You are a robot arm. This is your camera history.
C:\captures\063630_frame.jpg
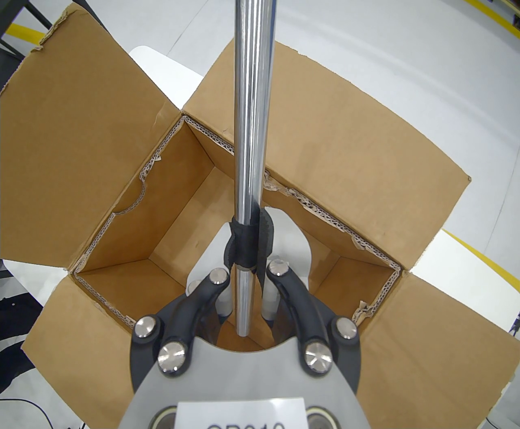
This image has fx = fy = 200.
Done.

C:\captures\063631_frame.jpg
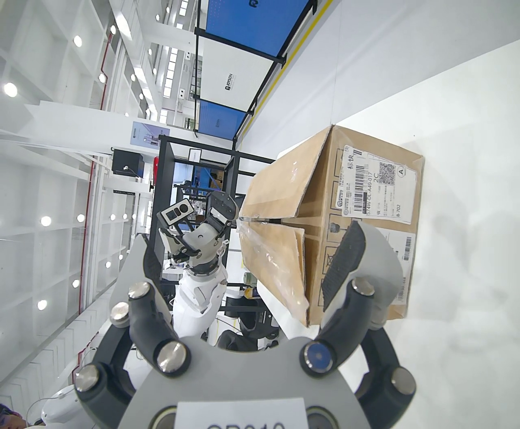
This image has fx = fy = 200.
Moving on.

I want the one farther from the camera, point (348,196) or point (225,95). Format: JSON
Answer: {"result": "point (225,95)"}
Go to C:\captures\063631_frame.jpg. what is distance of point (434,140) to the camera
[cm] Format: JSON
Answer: {"result_cm": 25.2}
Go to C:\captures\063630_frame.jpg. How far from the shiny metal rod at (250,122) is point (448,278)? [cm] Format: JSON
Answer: {"result_cm": 47.7}
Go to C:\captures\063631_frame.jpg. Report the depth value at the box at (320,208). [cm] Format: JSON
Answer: {"result_cm": 23.2}
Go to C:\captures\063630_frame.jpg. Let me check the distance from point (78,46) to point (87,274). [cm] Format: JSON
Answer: {"result_cm": 23.3}
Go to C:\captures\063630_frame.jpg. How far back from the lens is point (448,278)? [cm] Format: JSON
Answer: {"result_cm": 33.8}
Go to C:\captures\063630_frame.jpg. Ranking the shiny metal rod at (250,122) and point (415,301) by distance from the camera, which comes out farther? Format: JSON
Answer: {"result": "point (415,301)"}
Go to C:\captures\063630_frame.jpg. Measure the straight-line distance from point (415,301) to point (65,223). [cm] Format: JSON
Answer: {"result_cm": 36.1}
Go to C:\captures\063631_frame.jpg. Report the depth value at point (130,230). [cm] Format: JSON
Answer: {"result_cm": 532.0}
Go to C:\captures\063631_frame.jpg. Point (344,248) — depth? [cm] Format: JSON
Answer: {"result_cm": 9.1}
